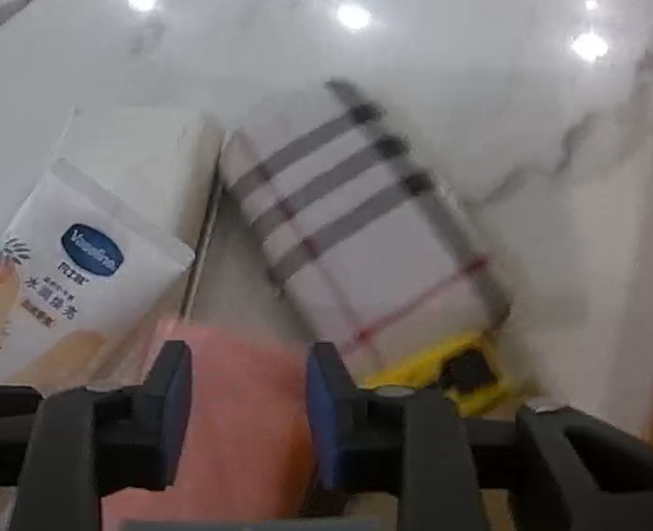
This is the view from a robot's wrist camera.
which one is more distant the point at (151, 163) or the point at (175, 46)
The point at (175, 46)
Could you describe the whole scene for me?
A black two-fingered gripper reaches toward a group of items on a glossy, pale marbled surface. On the left is a white tube with a blue Vaseline logo, lying against a whitish block-like object, and in the middle is a plaid item in pale, grey and red. A salmon-pink item sits between the gripper's fingers, and a yellow and black object is partly hidden behind the right one.
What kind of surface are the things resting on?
They are on a shiny, whitish surface with grey marble-like veins.
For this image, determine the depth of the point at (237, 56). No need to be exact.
267 millimetres
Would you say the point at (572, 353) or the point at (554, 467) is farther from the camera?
The point at (572, 353)
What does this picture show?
It shows a black gripper above several everyday items, including a white Vaseline tube, a plaid item, a pink item and a yellow and black object.
